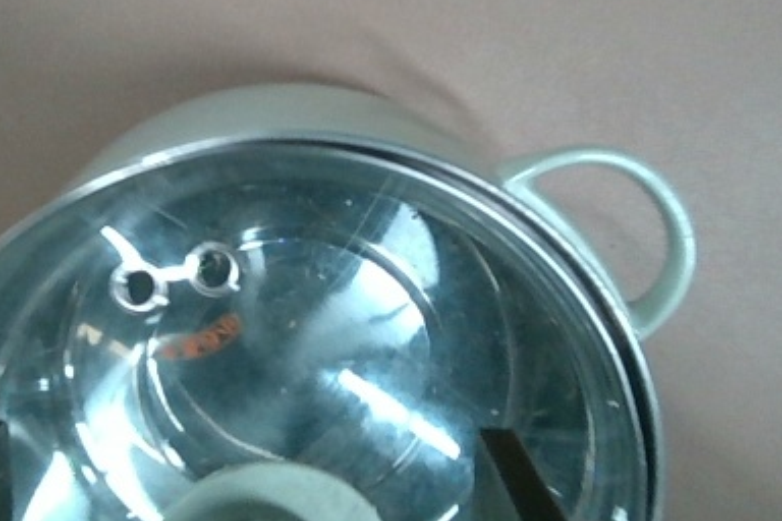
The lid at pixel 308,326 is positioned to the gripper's right.
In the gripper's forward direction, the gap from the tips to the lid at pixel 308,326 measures 16 cm.
